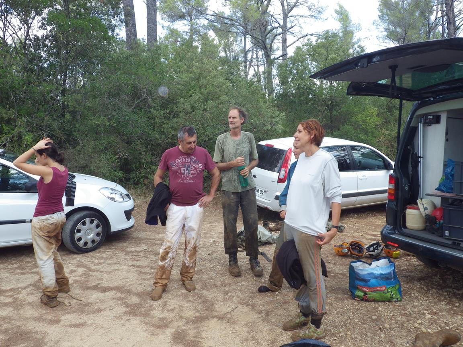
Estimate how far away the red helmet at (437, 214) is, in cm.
421.5
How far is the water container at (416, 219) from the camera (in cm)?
431.2
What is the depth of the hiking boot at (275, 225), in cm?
678.1
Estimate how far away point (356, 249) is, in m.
5.285
